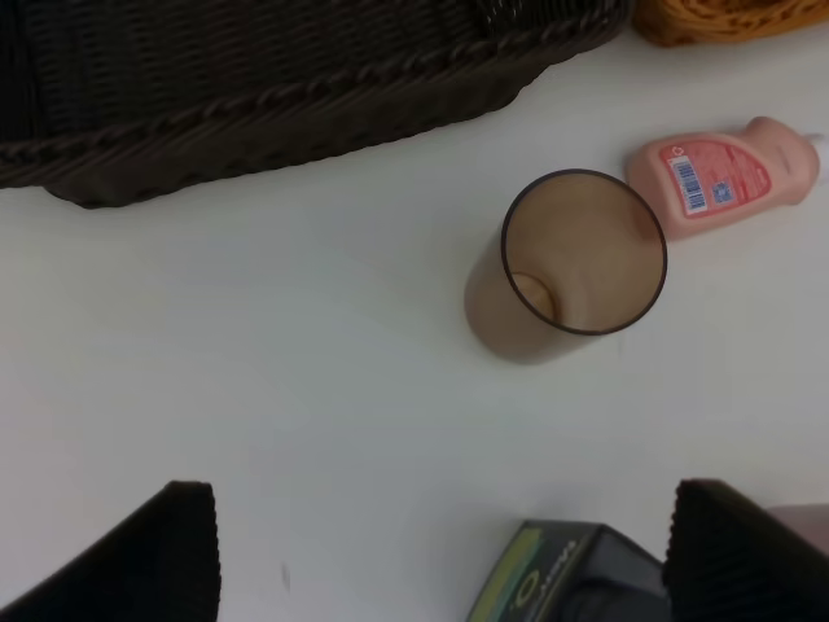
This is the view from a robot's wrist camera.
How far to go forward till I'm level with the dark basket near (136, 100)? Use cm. Around 29.7 centimetres
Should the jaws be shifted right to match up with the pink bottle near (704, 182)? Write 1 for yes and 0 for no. 1
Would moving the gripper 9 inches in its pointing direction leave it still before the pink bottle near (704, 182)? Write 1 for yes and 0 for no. 1
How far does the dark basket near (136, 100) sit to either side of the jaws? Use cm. 14.1 centimetres left
